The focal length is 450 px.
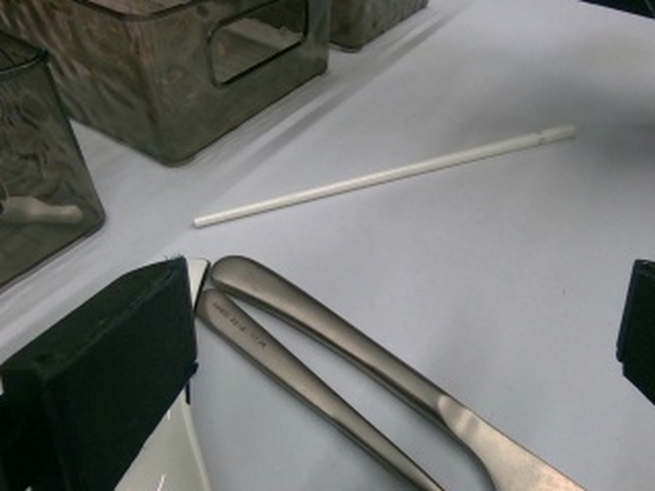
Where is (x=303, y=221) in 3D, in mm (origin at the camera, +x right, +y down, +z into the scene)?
(-11, -12, 221)

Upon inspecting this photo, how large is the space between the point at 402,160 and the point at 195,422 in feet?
0.577

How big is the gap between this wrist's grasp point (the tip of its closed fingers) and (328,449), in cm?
7.4

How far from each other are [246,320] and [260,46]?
0.784ft

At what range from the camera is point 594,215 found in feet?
0.770

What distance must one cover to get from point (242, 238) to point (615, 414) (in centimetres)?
17.1

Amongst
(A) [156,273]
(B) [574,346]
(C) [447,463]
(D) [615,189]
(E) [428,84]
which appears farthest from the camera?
(E) [428,84]

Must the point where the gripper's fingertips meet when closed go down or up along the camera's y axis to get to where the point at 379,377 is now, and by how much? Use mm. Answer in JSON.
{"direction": "down", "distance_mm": 42}

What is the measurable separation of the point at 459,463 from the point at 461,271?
0.281 feet

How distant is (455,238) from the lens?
0.218m

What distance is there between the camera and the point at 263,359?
16.8 cm

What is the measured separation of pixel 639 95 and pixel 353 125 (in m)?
0.244

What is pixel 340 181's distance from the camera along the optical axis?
0.243 m

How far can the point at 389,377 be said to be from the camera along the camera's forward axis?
16.4 centimetres

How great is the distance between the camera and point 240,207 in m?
0.221

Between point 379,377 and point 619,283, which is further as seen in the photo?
point 619,283

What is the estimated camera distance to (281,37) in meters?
0.329

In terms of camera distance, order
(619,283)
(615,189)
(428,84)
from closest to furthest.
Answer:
(619,283)
(615,189)
(428,84)

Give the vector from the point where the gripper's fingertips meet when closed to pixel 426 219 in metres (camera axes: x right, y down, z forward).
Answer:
(0.032, -0.021, 0.113)

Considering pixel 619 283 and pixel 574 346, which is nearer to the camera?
pixel 574 346

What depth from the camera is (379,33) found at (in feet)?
1.208

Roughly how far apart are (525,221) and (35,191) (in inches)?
8.71

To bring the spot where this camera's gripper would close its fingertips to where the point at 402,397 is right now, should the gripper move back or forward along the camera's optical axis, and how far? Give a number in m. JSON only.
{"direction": "forward", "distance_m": 0.049}

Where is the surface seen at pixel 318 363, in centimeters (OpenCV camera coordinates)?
(-0.3, 4.5, 17.1)

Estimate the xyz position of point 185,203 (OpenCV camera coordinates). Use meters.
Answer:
(-0.069, -0.021, 0.225)

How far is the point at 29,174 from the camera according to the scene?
0.173 m

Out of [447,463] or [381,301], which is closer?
[447,463]
